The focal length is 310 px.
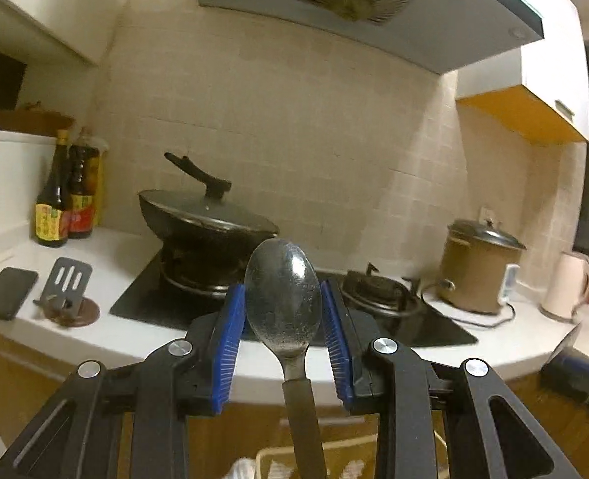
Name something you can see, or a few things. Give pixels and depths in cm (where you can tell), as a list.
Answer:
- phone (5, 292)
- lidded wok (205, 218): 50.3 cm
- white counter (50, 333): 31.2 cm
- brown cooker (479, 273): 76.0 cm
- metal spoon (283, 298): 12.3 cm

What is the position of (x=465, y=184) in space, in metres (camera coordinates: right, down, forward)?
(0.673, -0.202, 1.057)

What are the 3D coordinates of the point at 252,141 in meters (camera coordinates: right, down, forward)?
(-0.124, -0.291, 0.880)

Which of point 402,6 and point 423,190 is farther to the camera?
point 423,190

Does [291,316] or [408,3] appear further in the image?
[408,3]

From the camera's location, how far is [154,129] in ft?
2.67

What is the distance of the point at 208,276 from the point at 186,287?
5.9cm

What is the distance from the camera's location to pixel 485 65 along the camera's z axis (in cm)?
79.6

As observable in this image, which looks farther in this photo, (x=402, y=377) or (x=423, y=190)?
(x=423, y=190)

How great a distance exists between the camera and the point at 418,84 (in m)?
0.93

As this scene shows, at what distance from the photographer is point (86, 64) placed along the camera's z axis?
0.68 metres

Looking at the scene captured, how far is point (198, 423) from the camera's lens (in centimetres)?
40.4

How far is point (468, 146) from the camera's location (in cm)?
102.4

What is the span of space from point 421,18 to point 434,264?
863 mm

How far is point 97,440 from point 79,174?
0.80 meters

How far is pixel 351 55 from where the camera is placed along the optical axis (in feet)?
2.84

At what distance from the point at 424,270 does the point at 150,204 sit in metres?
0.97

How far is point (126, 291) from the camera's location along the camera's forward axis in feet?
1.59
